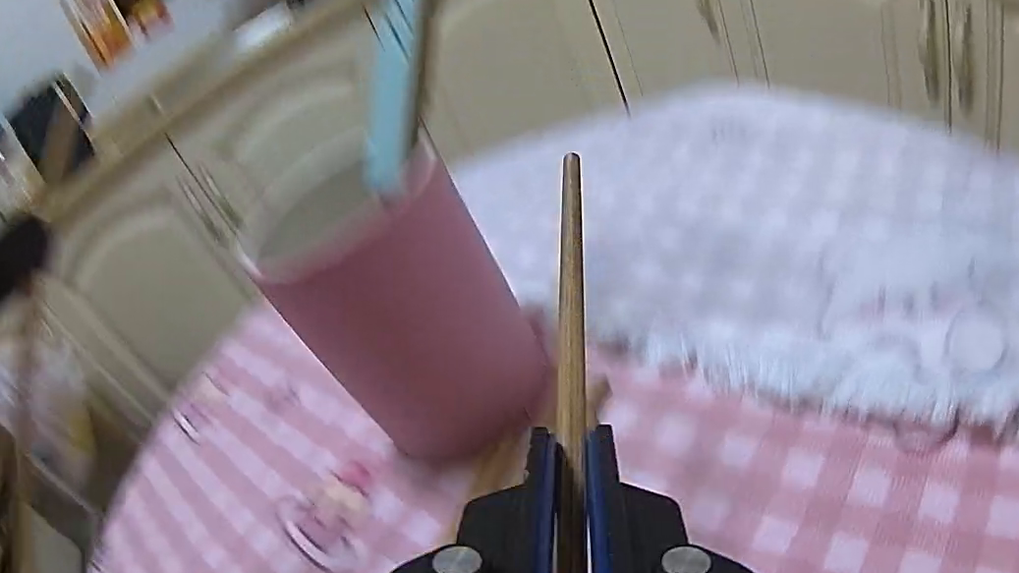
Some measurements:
the pink checked cloth distance from lens: 15 cm
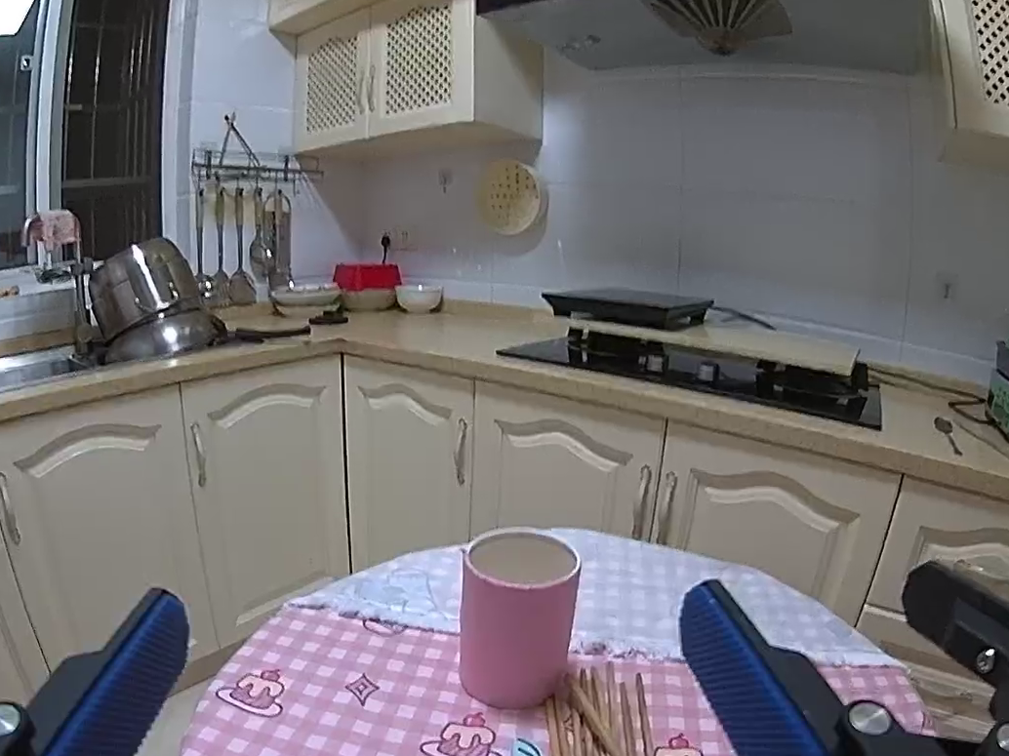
the stove at x=852, y=400 distance from lens: 92 cm
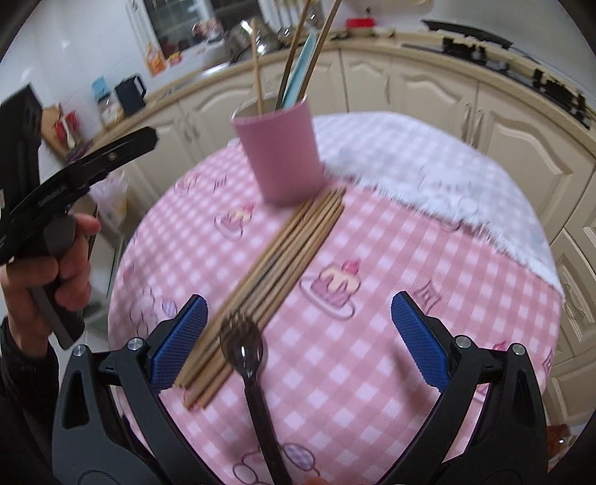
the pink checked cloth distance from lens: 13 cm
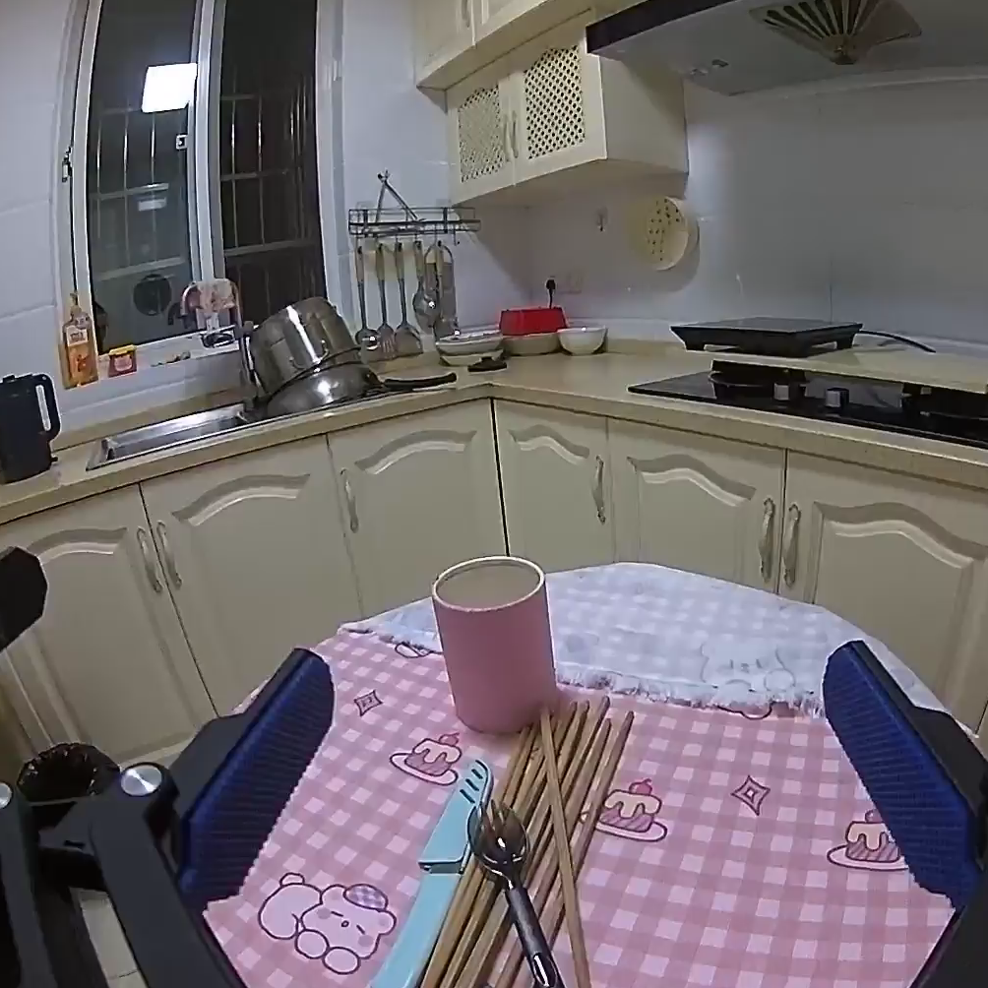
the cup distance from lens: 39 cm
